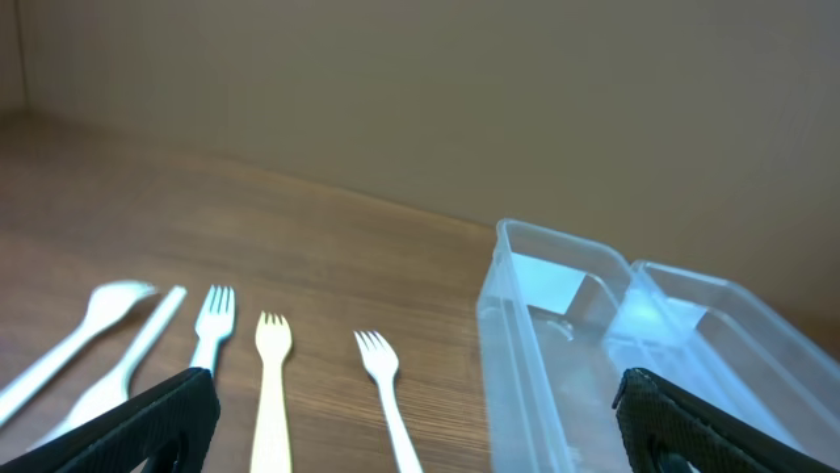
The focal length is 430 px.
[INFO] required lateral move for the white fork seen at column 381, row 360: left
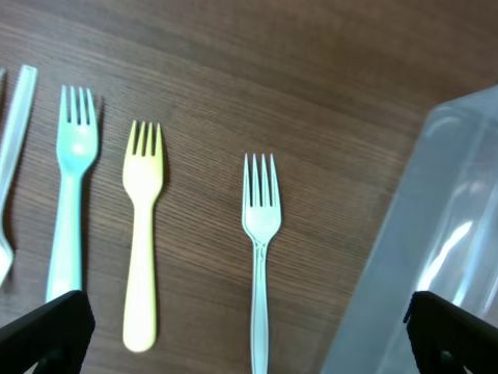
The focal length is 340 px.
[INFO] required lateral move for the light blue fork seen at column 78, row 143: left
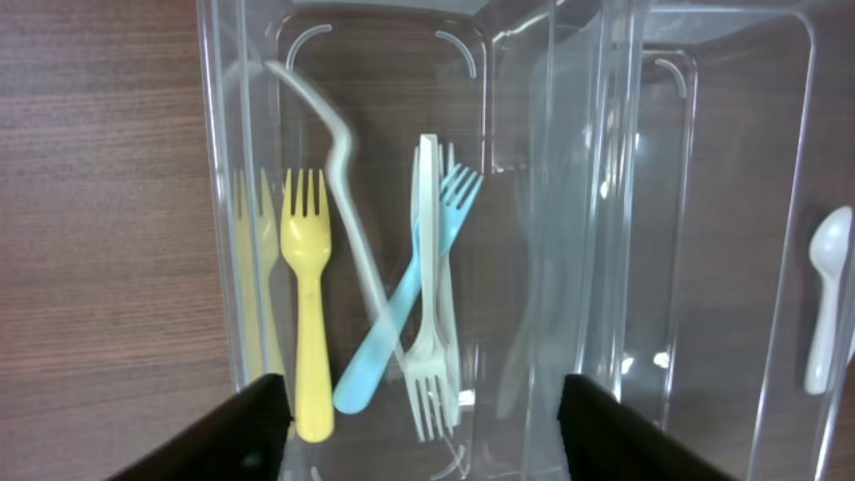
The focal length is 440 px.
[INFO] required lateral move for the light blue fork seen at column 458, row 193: right
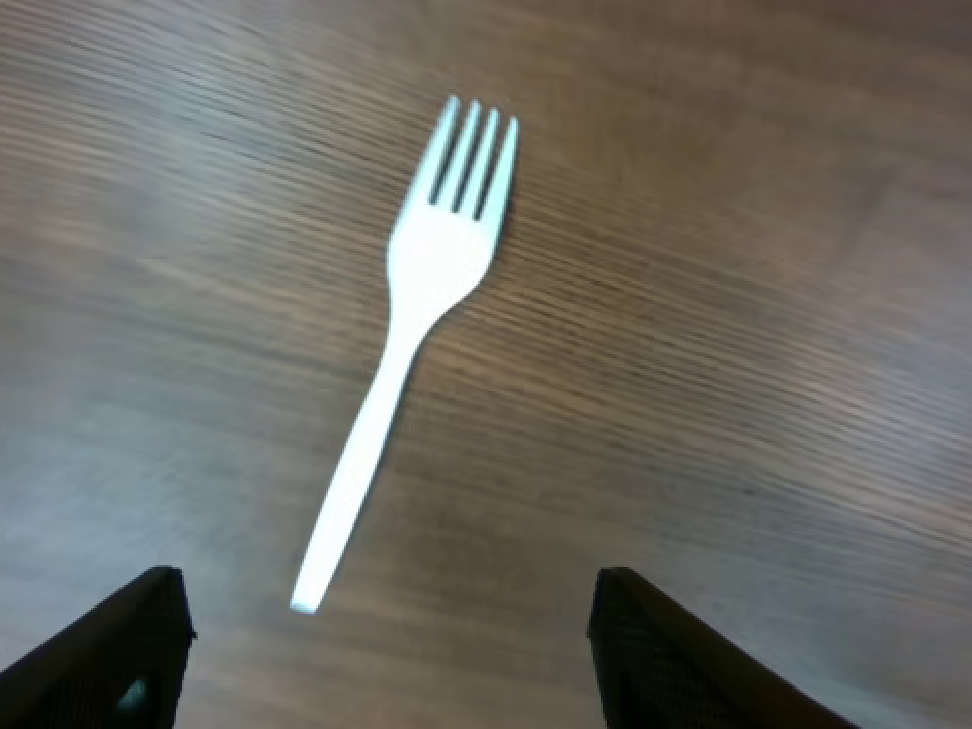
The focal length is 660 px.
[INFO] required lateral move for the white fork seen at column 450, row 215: right
